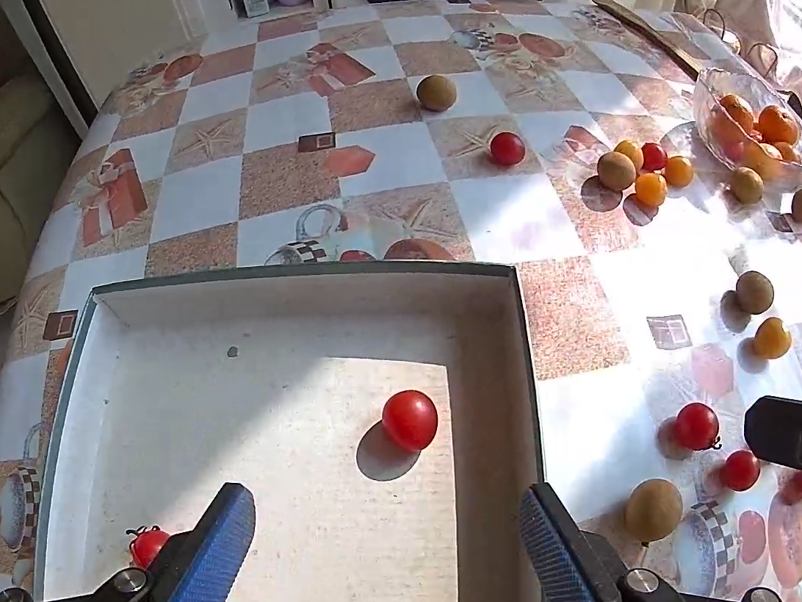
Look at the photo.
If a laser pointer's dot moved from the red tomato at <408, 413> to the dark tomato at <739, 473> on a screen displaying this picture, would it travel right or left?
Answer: right
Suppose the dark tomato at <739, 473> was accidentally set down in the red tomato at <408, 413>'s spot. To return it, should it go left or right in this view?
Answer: right
